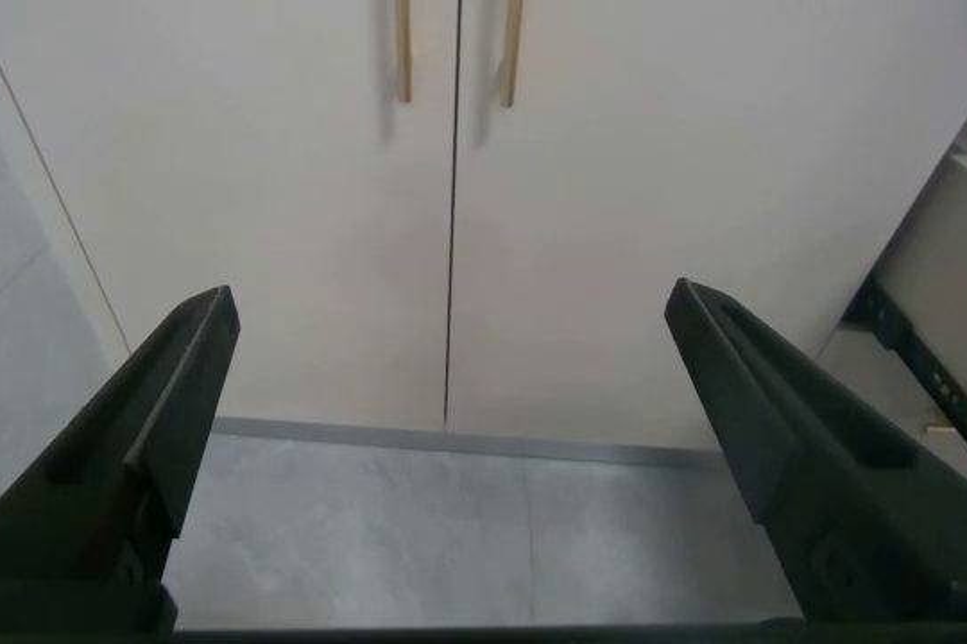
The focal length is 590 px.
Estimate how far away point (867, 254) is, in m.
0.553
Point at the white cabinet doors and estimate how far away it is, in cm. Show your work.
Pixel: (557, 215)
Edges: (455, 225), (896, 225)
Span in the image = 896 - 455 = 441 px
Real span ~ 40.1 cm
Distance from the camera = focal length * real span / span in the image = 590 * 40.1 / 441 = 53.6 cm
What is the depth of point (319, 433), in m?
0.943
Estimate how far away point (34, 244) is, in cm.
62.5
